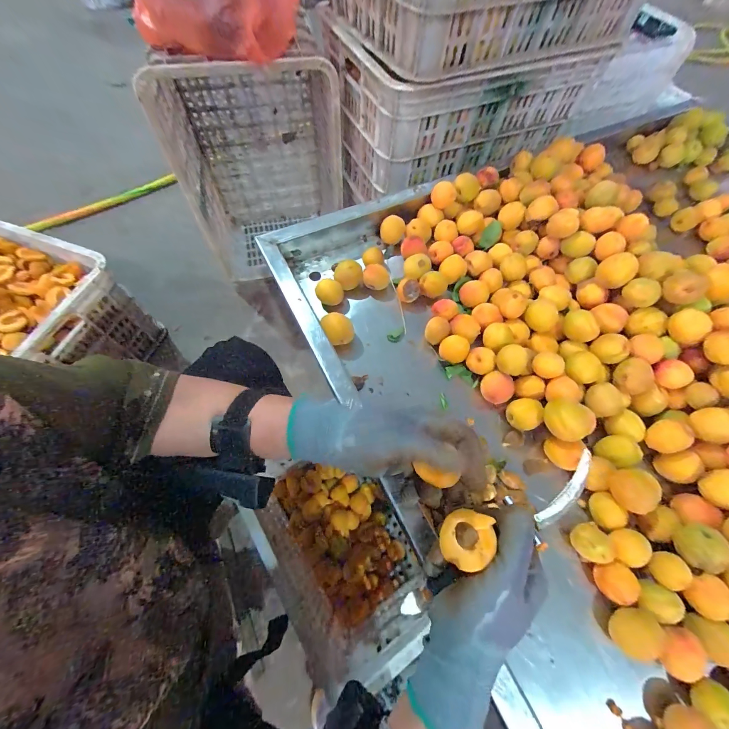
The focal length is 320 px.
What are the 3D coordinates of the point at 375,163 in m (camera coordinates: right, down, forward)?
(0.022, -0.405, 0.654)

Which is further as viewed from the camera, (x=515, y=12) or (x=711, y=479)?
(x=515, y=12)

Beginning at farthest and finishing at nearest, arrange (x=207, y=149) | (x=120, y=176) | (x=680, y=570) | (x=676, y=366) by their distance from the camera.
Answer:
1. (x=120, y=176)
2. (x=207, y=149)
3. (x=676, y=366)
4. (x=680, y=570)

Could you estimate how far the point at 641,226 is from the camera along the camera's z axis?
0.468 meters

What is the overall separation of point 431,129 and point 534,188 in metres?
0.228

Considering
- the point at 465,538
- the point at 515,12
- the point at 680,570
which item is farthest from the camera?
the point at 515,12

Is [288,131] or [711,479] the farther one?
[288,131]

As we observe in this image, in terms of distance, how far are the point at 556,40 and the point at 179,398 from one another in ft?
2.756

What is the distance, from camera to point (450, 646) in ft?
0.743

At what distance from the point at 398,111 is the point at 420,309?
34.4cm

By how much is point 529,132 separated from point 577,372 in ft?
1.971

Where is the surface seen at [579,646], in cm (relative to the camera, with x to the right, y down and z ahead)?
(23.0, 30.0, 34.6)

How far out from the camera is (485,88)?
1.892ft

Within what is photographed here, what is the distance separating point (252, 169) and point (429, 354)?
76.8 cm

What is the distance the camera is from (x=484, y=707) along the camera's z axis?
0.218 m

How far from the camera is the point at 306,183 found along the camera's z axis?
962 millimetres

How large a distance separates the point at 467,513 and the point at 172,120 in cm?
85.3

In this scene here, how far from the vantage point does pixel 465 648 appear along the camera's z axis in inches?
8.76

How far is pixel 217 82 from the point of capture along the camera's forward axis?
0.670m

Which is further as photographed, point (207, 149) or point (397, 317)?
point (207, 149)

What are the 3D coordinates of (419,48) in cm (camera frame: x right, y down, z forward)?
(8.5, -48.9, 50.2)

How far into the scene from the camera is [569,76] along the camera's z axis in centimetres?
64.3

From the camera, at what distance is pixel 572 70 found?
2.082ft
